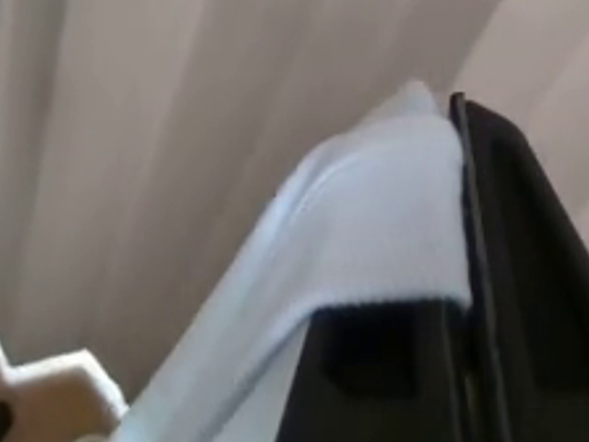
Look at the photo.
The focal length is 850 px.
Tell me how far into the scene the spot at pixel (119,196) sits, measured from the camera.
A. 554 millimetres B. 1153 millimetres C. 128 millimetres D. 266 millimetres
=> B
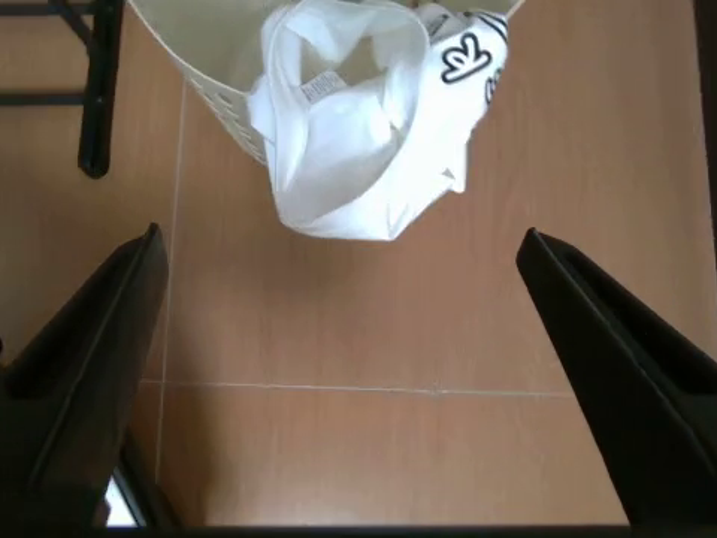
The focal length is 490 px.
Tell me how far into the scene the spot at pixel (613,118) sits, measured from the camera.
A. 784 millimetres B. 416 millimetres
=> A
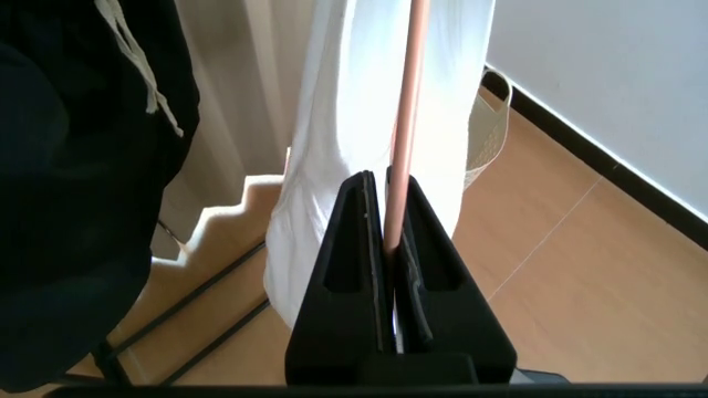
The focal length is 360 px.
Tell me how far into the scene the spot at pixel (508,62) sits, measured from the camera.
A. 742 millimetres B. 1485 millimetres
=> B
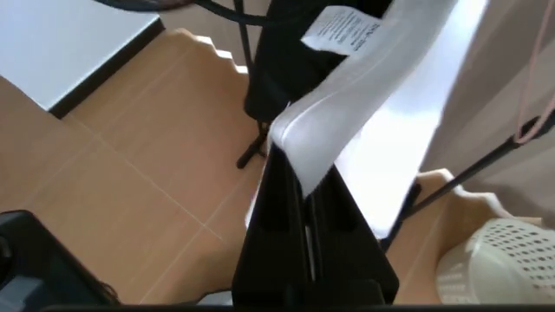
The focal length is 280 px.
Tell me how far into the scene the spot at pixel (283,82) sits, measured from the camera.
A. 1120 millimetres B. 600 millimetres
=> B
